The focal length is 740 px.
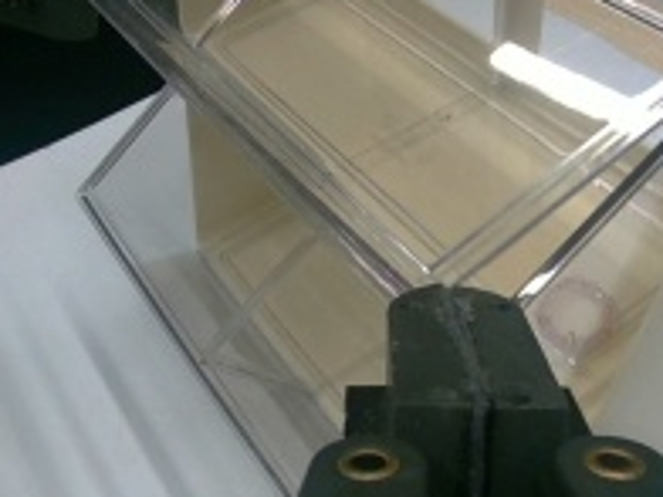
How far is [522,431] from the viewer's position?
0.078 metres

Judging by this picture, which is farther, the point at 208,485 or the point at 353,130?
the point at 208,485

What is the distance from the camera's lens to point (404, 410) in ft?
0.262

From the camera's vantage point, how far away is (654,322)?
0.175 meters

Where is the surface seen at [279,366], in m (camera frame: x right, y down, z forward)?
(-0.026, 0.060, 0.371)

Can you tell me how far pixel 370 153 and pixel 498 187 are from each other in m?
0.051

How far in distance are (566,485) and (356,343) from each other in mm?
309

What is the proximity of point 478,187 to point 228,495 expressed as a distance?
0.184 m

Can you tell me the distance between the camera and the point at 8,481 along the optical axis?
35.6cm

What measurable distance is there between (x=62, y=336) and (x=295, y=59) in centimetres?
20.4

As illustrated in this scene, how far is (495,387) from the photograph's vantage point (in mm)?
83

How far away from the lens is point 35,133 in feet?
3.906

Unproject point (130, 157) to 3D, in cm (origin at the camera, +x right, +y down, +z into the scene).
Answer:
(-9.8, -4.4, 37.3)

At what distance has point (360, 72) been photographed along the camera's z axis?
0.317m

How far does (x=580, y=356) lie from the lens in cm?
20.5

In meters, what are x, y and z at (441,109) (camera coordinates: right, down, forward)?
(0.044, -0.055, 0.294)

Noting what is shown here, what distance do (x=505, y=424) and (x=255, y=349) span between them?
1.008 ft

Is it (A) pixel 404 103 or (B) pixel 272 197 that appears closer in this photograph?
(A) pixel 404 103

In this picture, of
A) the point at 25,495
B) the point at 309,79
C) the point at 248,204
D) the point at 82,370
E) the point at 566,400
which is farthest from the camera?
the point at 248,204

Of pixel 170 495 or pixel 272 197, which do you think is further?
pixel 272 197

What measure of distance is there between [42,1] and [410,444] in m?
0.206

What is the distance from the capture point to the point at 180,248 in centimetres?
43.0

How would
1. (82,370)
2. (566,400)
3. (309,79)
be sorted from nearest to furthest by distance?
(566,400), (309,79), (82,370)
